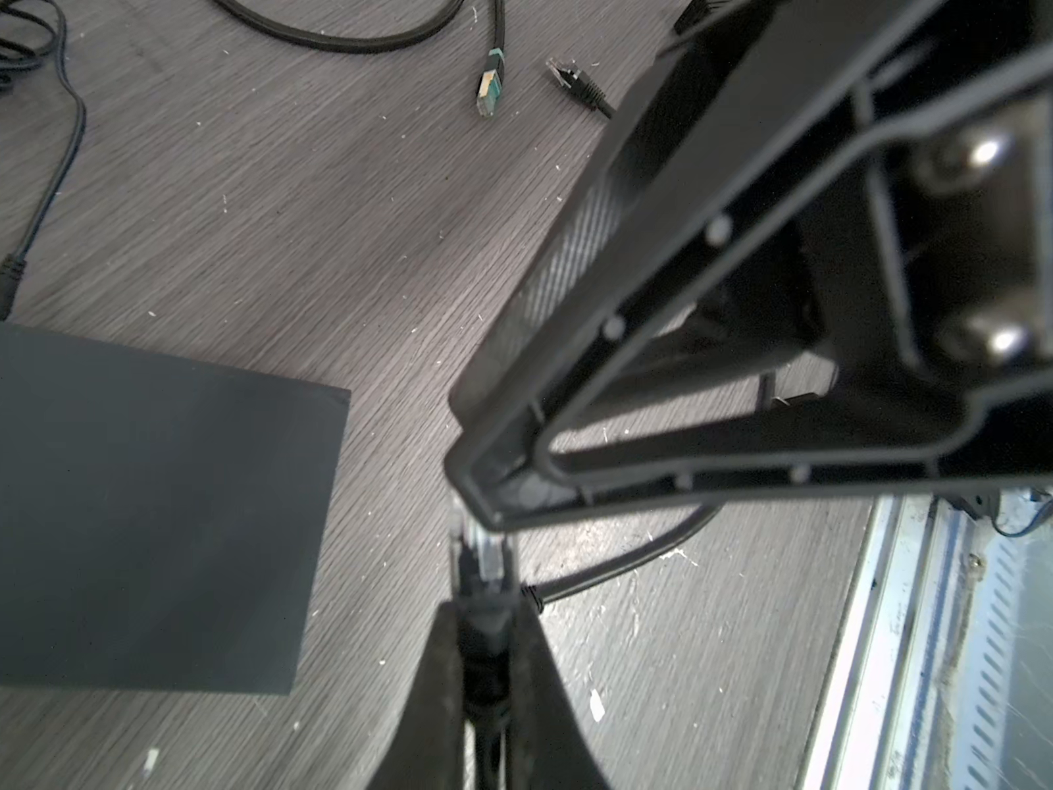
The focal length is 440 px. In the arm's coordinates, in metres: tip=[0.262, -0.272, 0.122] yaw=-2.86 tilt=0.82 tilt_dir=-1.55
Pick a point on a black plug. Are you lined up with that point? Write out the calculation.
Black plug: pixel (576, 83)
Where the gripper would land if lowered vertically: (477, 633)
Gap right in the image ≈ 0.096 m
Gap up in the image ≈ 0.286 m
Image right, in the arm's axes = (cos(yaw), sin(yaw)) = (cos(-2.86), sin(-2.86)) = (-0.961, -0.278)
Image up, in the arm's axes = (-sin(yaw), cos(yaw)) = (0.278, -0.961)
Move = gap right × image right + gap up × image up = 0.096 × (-0.961, -0.278) + 0.286 × (0.278, -0.961) = (-0.013, -0.302) m
New position = tip + move = (0.262, -0.272) + (-0.013, -0.302) = (0.249, -0.574) m
Distance to move = √((-0.013)² + (-0.302)²) = 0.302 m
Lined up (within 0.02 m)? 0.302 ≥ 0.02, so no
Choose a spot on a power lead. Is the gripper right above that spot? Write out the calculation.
Power lead: pixel (4, 286)
Where the gripper would land if lowered vertically: (477, 633)
Gap right in the image ≈ -0.156 m
Gap up in the image ≈ 0.100 m
Image right, in the arm's axes = (cos(yaw), sin(yaw)) = (cos(-2.86), sin(-2.86)) = (-0.961, -0.278)
Image up, in the arm's axes = (-sin(yaw), cos(yaw)) = (0.278, -0.961)
Move = gap right × image right + gap up × image up = -0.156 × (-0.961, -0.278) + 0.100 × (0.278, -0.961) = (0.178, -0.053) m
New position = tip + move = (0.262, -0.272) + (0.178, -0.053) = (0.440, -0.325) m
Distance to move = √(0.178² + (-0.053)²) = 0.186 m
Lined up (within 0.02 m)? 0.186 ≥ 0.02, so no
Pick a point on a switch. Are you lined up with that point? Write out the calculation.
Switch: pixel (73, 492)
Where the gripper would land if lowered vertically: (477, 633)
Gap right in the image ≈ -0.117 m
Gap up in the image ≈ 0.032 m
Image right, in the arm's axes = (cos(yaw), sin(yaw)) = (cos(-2.86), sin(-2.86)) = (-0.961, -0.278)
Image up, in the arm's axes = (-sin(yaw), cos(yaw)) = (0.278, -0.961)
Move = gap right × image right + gap up × image up = -0.117 × (-0.961, -0.278) + 0.032 × (0.278, -0.961) = (0.121, 0.002) m
New position = tip + move = (0.262, -0.272) + (0.121, 0.002) = (0.383, -0.270) m
Distance to move = √(0.121² + 0.002²) = 0.121 m
Lined up (within 0.02 m)? 0.121 ≥ 0.02, so no
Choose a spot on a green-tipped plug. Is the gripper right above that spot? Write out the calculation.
Green-tipped plug: pixel (489, 86)
Where the gripper would land if lowered vertically: (477, 633)
Gap right in the image ≈ 0.033 m
Gap up in the image ≈ 0.256 m
Image right, in the arm's axes = (cos(yaw), sin(yaw)) = (cos(-2.86), sin(-2.86)) = (-0.961, -0.278)
Image up, in the arm's axes = (-sin(yaw), cos(yaw)) = (0.278, -0.961)
Move = gap right × image right + gap up × image up = 0.033 × (-0.961, -0.278) + 0.256 × (0.278, -0.961) = (0.039, -0.255) m
New position = tip + move = (0.262, -0.272) + (0.039, -0.255) = (0.301, -0.527) m
Distance to move = √(0.039² + (-0.255)²) = 0.258 m
Lined up (within 0.02 m)? 0.258 ≥ 0.02, so no
